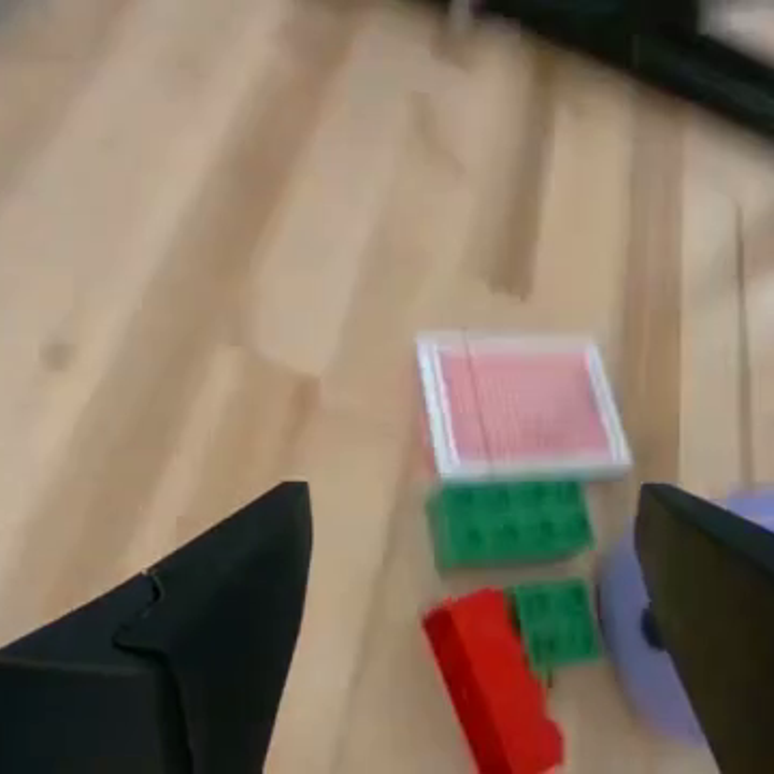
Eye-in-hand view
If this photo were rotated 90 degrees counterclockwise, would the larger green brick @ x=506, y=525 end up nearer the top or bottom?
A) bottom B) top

B)

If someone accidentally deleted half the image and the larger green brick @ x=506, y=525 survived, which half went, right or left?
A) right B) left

B)

